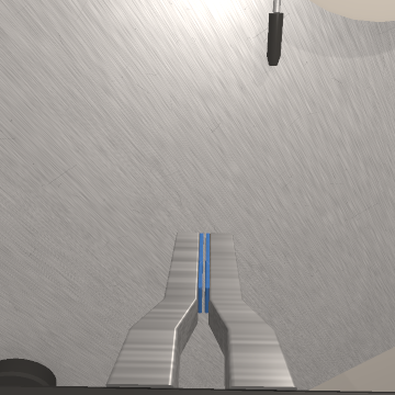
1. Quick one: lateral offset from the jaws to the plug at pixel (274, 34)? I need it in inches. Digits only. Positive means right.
2.0
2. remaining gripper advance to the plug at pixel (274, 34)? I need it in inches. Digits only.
8.3
